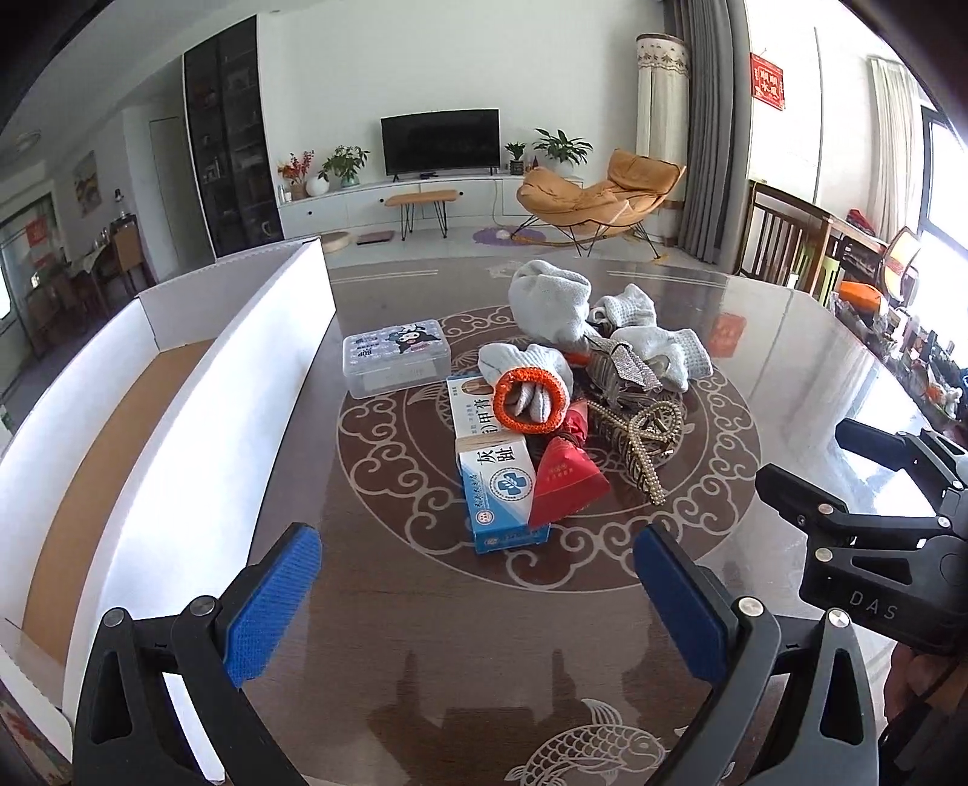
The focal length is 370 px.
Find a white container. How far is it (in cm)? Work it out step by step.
Location: (401, 356)
Edge pixels: (343, 370), (448, 346)
Apparent size = √((448 - 343)² + (370 - 346)²) = 108 px
Real size ≈ 8.7 cm
Distance from the camera = focal length · real size / apparent size = 370 · 8.7 / 108 = 29.8 cm
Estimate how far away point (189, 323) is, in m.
0.387
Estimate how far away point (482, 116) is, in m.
2.046
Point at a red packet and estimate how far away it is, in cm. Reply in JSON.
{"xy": [569, 481], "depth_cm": 18.1}
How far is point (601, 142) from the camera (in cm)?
210.8
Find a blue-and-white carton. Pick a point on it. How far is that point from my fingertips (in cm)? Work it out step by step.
Where the fingertips would meet: at (474, 517), depth ≈ 13.1 cm
Blue-and-white carton: at (495, 465), depth ≈ 21.3 cm
Forward = object depth - fingertip depth = 21.3 - 13.1 = 8.2 cm
Right of the fingertips ≈ 1.2 cm
Down from the fingertips ≈ -0.9 cm
Straight-line distance = √(forward² + right² + down²) = √(8.2² + 1.2² + (-0.9)²) = 8.3 cm
